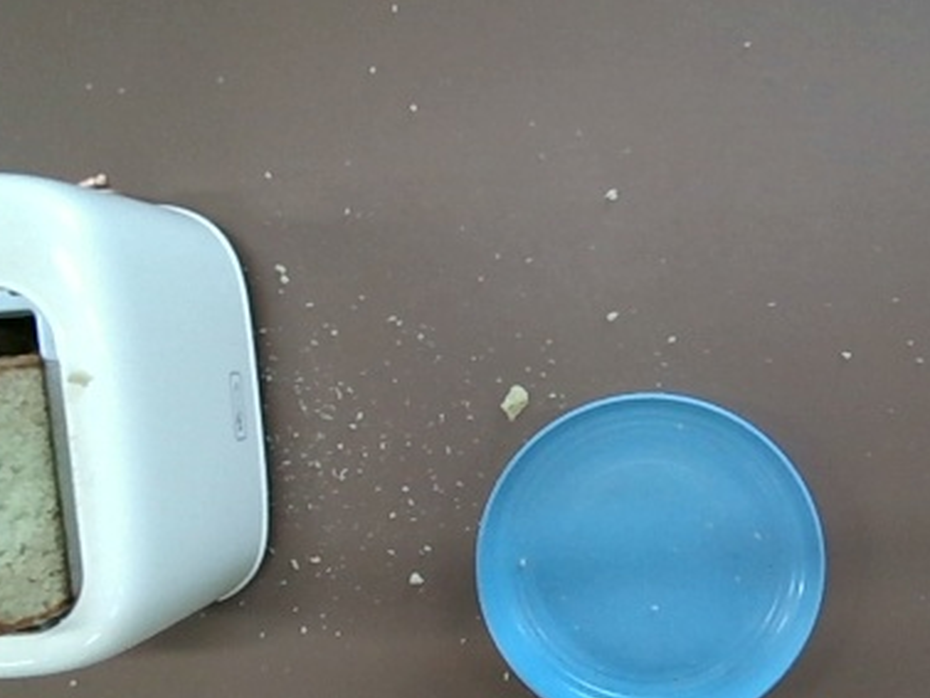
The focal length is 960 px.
Q: To get the white toaster over to the blue plate located at (654, 558), would it have to go right or left in the image?
A: right
Q: With the blue plate located at (654, 558) as the fixed target, is the white toaster moved down or up in the image?
A: down
Q: Is the width of the blue plate located at (654, 558) greater than 4in? Reply YES or NO.
A: YES
